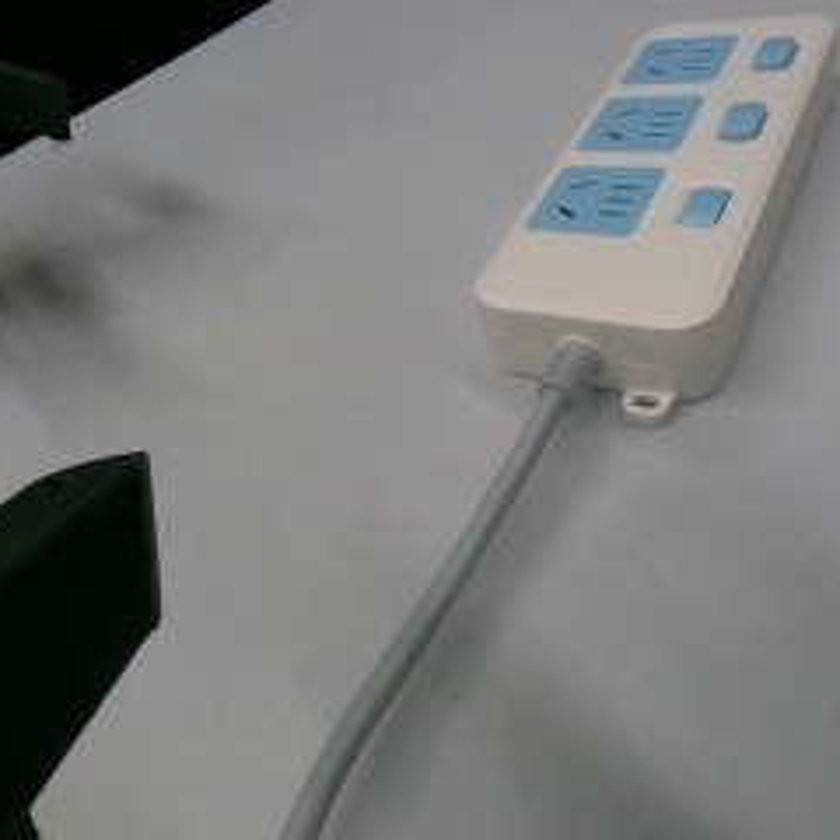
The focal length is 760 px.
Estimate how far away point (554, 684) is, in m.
0.167
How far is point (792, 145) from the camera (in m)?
0.229
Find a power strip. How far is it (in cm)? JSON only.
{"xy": [628, 264], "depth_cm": 20.7}
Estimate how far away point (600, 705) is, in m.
0.161
